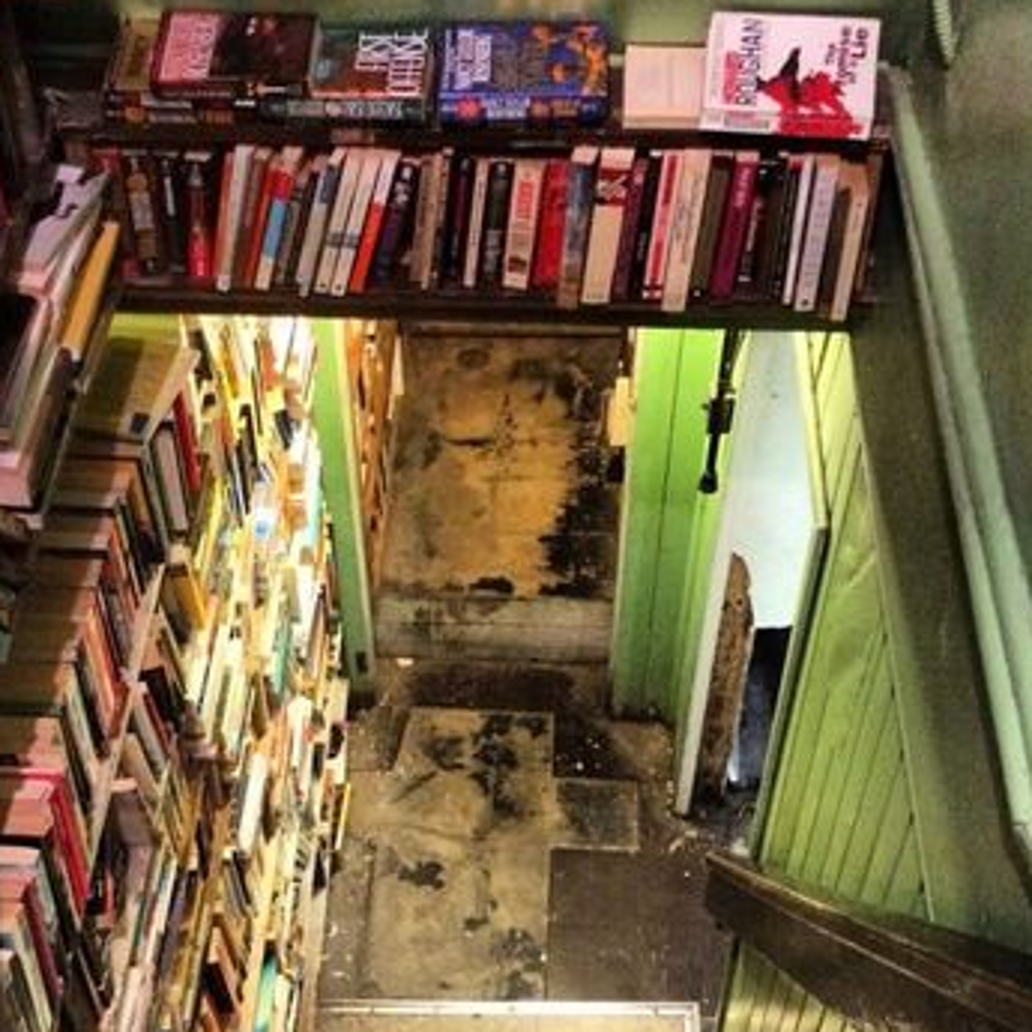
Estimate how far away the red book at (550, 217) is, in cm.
238.5
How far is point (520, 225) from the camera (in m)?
2.389
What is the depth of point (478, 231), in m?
2.408
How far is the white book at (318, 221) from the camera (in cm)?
243.0
